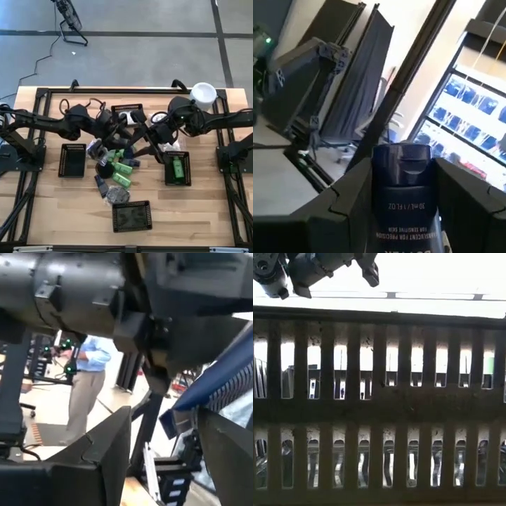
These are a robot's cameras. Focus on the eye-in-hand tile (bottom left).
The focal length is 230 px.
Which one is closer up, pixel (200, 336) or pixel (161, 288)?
pixel (161, 288)

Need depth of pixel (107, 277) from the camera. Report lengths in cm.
Roughly 13.7 cm from the viewpoint.

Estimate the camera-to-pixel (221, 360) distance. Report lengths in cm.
Maybe 11.0 cm.

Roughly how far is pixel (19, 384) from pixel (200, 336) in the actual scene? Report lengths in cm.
The distance is about 43.9 cm.

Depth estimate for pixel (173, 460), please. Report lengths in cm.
Approximately 80.3 cm.

